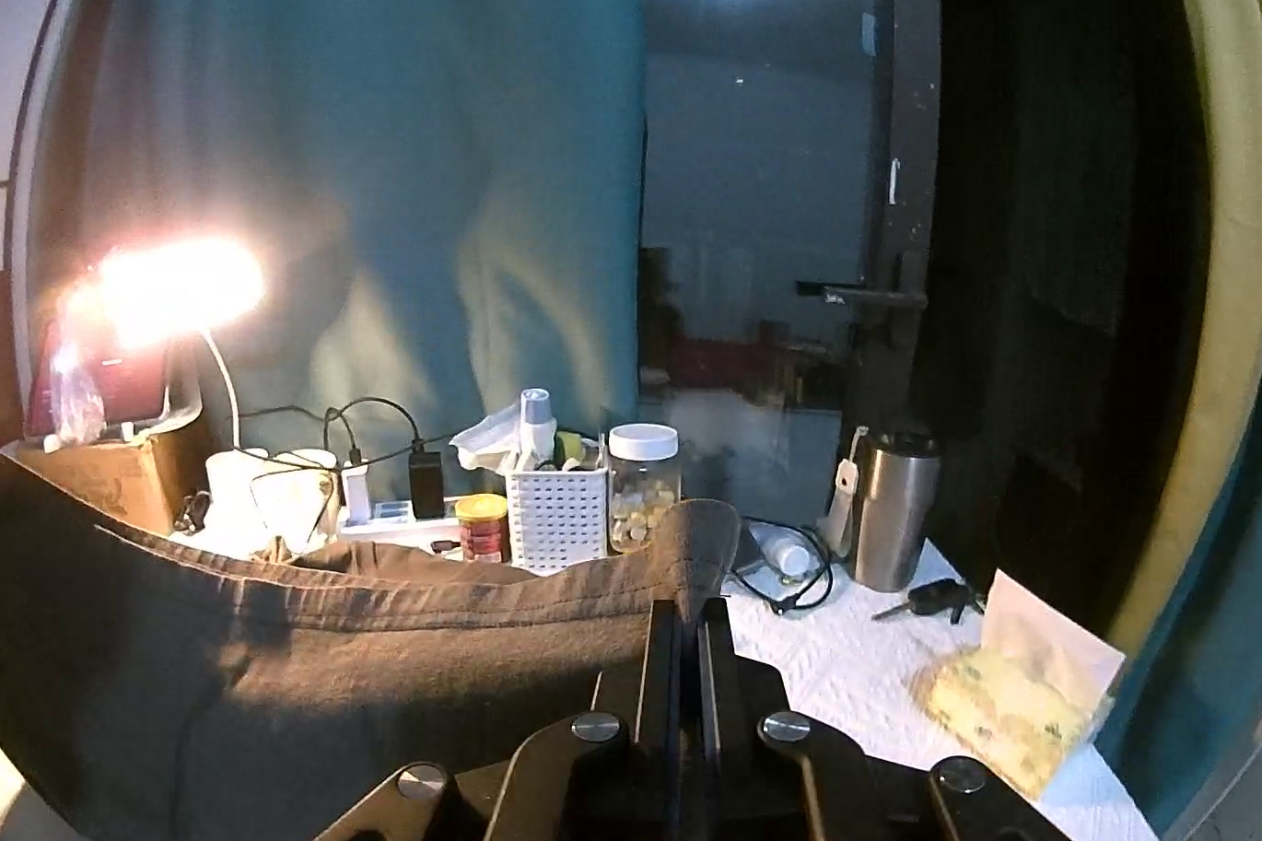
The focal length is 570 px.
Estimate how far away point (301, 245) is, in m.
0.480
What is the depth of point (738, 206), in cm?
59.8
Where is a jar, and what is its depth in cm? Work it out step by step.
Pixel: (642, 485)
Endpoints: (609, 487), (681, 486)
Size in the image = sqrt((681 - 609)**2 + (487 - 486)**2) = 72 px
Real size ~ 6.8 cm
Depth = focal length * real size / size in the image = 570 * 6.8 / 72 = 53.8 cm
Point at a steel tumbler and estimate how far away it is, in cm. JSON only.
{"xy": [895, 513], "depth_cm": 51.8}
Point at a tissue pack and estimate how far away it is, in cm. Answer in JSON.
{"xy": [1015, 693], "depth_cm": 32.3}
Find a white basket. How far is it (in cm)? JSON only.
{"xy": [559, 513], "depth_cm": 53.1}
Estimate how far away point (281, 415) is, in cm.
58.9
